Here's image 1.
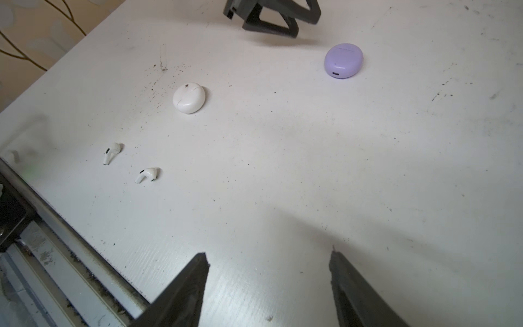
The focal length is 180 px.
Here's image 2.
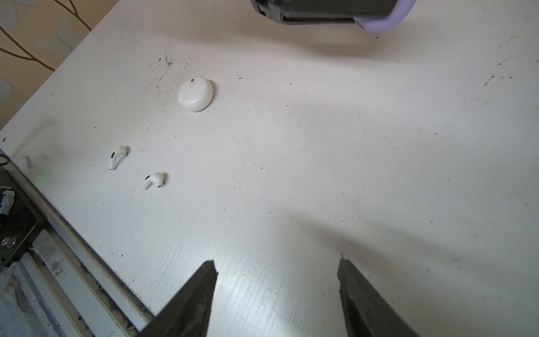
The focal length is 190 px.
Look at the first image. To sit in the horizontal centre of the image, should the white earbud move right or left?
Right
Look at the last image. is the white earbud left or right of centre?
Left
